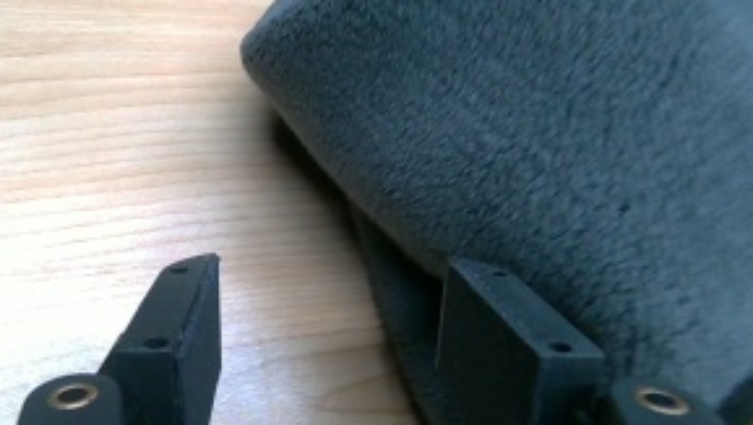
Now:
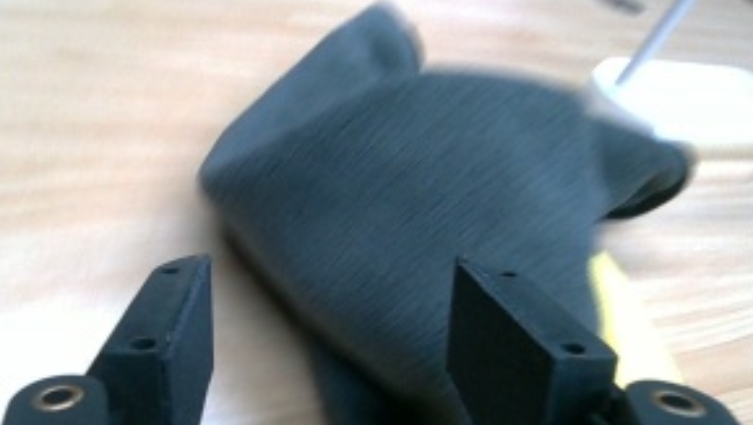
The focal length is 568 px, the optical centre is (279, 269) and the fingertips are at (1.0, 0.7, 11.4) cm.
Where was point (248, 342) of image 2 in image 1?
[297, 258]
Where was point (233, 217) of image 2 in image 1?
[280, 106]
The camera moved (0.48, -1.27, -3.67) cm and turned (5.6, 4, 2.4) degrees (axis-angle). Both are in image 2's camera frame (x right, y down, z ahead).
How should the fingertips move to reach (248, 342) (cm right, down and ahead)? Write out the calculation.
Same point in image 1: (297, 258)
Lens distortion: small
Corrected for the turn = (297, 258) rotated by (-5.6, -4, -2.4) degrees = (258, 314)
Parallax in y = 314 - 342 = -28 px
Pixels from centre = 314 - 269 = 45 px
Depth = (focal length · move down - pixels from centre · move ahead) / parallax = (568 · (-1.27) - 45 · (-3.67)) / (-28) = (-721.36 - (-165.15)) / (-28) = -556.21 / (-28) = 19.9 cm
Right of the camera = (x - centre x) · depth / focal length = (248 - 279) · 19.9 / 568 = -1.1 cm
Down from the camera = (y - centre y) · depth / focal length = (342 - 269) · 19.9 / 568 = 2.6 cm
Offset = (right, down, depth) - fingertips = (-1.1, 2.6, 19.9) - (1.0, 0.7, 11.4) = (-2.1, 1.9, 8.5) cm
Would the fingertips close on that exact spot? no
